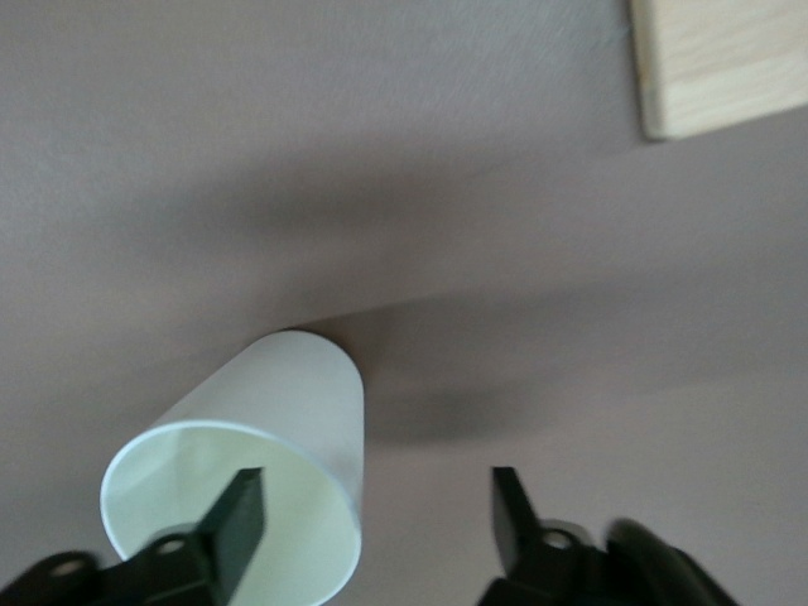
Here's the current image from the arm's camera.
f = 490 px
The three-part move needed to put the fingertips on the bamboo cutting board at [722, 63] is 0.107 metres to the right, 0.134 metres up and 0.001 metres back.
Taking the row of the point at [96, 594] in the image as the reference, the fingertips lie above it.
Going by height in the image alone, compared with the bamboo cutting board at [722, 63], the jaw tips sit lower.
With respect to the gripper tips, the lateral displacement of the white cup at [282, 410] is 0.026 metres to the left.
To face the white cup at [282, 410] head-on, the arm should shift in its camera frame up.
